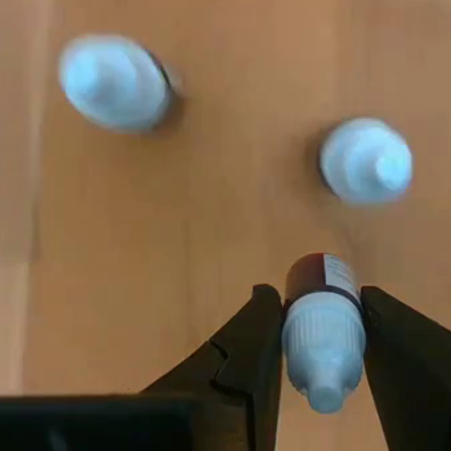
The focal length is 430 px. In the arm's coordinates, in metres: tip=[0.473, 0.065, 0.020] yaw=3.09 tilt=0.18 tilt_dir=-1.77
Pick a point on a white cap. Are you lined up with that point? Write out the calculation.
White cap: pixel (321, 343)
Going straight down, the gripper lands at: (320, 300)
Gap right in the image ~ -0.003 m
Gap up in the image ~ -0.001 m
Image right, in the arm's axes = (cos(yaw), sin(yaw)) = (cos(3.09), sin(3.09)) = (-0.999, 0.052)
Image up, in the arm's axes = (-sin(yaw), cos(yaw)) = (-0.052, -0.999)
Move = gap right * image right + gap up * image up = -0.003 * (-0.999, 0.052) + (-0.001) * (-0.052, -0.999) = (0.003, 0.001) m
New position = tip + move = (0.473, 0.065) + (0.003, 0.001) = (0.476, 0.066) m
Length of the move = sqrt(0.003**2 + 0.001**2) = 0.003 m
Lined up (within 0.02 m)? 0.003 < 0.02, so yes
